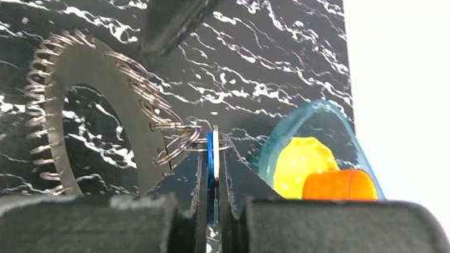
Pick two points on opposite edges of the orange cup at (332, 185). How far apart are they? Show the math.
Physical span ≈ 10.9 cm
Edge pixels: (303, 185), (374, 185)
Span in the image = 374 - 303 = 71 px
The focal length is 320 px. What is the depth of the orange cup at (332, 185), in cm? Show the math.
Distance = focal length · physical span / span in the image = 320 · 10.9 / 71 = 49.1 cm
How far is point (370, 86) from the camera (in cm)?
73.0
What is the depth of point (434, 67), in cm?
63.1
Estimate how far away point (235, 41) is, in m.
0.544
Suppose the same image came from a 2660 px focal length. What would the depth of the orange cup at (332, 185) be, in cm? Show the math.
Distance = focal length · physical span / span in the image = 2660 · 10.9 / 71 = 408.4 cm
